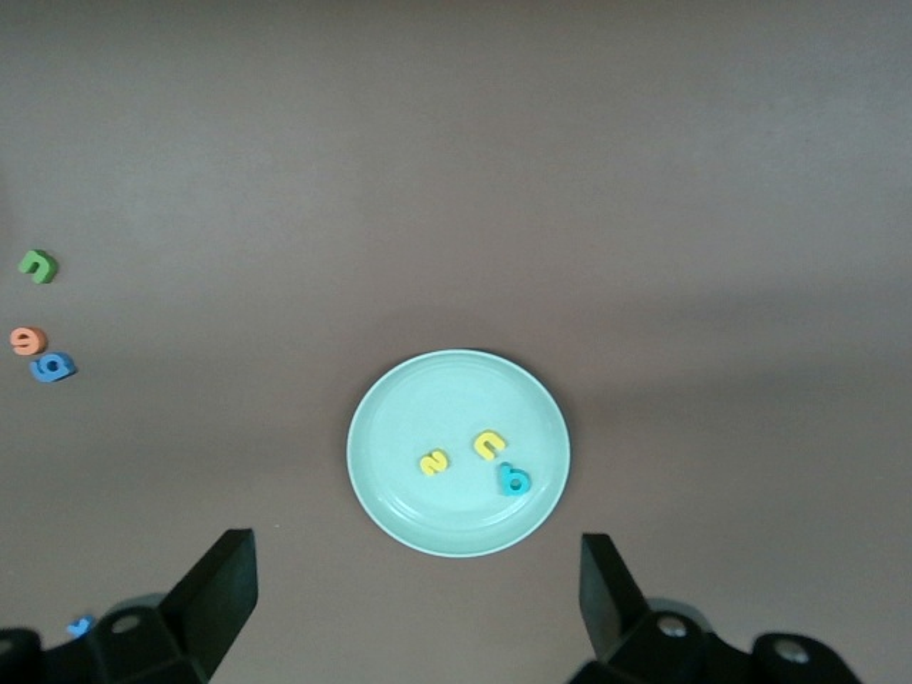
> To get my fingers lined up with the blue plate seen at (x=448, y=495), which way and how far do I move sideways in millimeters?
Approximately 3 mm to the right.
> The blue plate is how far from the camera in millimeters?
Its depth is about 521 mm.
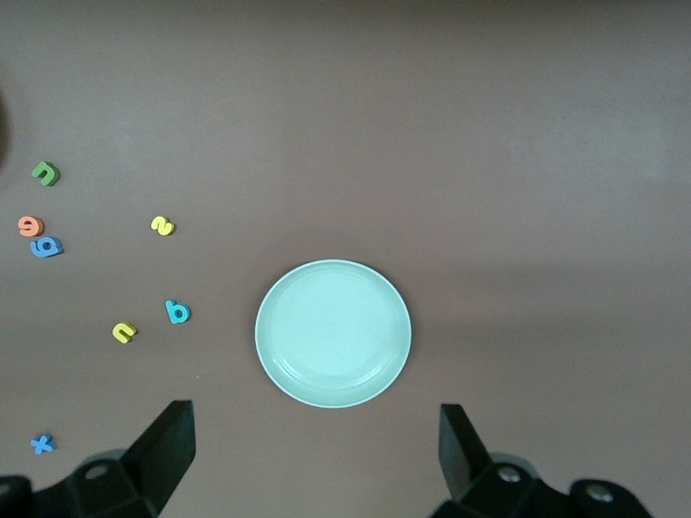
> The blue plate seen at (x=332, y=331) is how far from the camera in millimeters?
Its depth is about 551 mm.
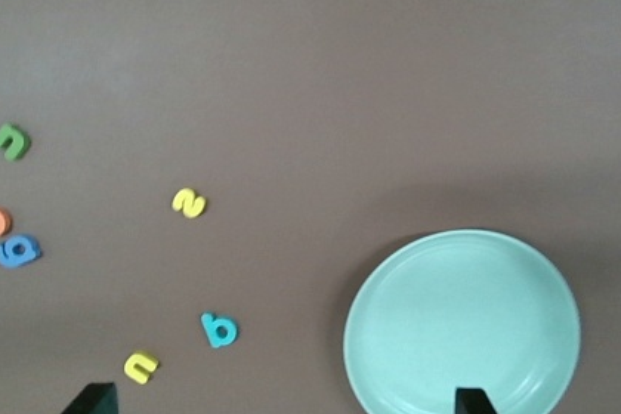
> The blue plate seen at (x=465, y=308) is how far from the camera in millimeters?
Its depth is about 495 mm.
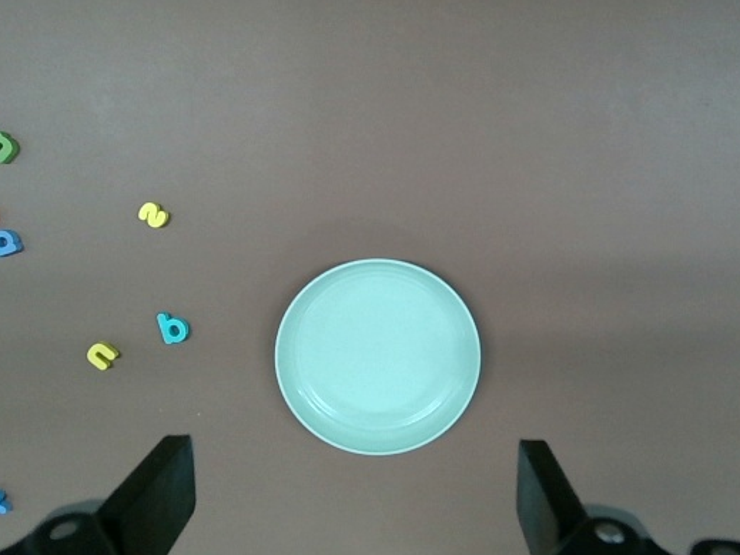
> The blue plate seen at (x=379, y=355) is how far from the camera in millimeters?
Its depth is about 553 mm.
